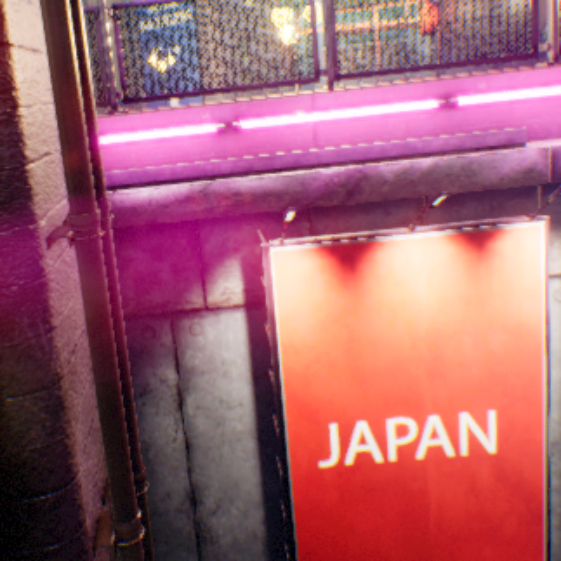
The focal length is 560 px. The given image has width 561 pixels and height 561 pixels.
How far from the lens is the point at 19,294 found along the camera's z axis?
11.9ft

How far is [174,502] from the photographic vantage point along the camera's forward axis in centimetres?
706

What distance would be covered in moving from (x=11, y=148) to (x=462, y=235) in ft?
13.9

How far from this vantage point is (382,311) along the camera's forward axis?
590 cm

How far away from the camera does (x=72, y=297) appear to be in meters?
4.47

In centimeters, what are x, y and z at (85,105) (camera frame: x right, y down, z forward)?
(-153, -138, 406)

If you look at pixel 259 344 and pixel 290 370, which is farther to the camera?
pixel 259 344

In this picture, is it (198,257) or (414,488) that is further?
(414,488)

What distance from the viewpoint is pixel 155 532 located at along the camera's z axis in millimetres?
7165

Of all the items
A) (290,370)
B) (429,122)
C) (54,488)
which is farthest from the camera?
(429,122)

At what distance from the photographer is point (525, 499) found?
22.5 ft

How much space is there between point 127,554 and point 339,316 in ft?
9.19

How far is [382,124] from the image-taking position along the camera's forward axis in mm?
6264

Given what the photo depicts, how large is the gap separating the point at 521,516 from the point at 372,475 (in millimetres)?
1629

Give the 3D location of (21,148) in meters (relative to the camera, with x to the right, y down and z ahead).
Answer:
(-1.73, -0.87, 3.40)

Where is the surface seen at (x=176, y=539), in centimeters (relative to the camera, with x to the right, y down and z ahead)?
(-133, 305, 724)

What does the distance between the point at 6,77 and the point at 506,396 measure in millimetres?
5609

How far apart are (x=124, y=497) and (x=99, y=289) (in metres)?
1.74

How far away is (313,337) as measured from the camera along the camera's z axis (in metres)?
5.88

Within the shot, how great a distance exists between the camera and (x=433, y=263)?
5.81 meters

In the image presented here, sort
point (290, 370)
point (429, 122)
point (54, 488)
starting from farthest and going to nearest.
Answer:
point (429, 122), point (290, 370), point (54, 488)

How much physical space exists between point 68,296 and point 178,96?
303cm

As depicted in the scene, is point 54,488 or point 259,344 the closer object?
point 54,488
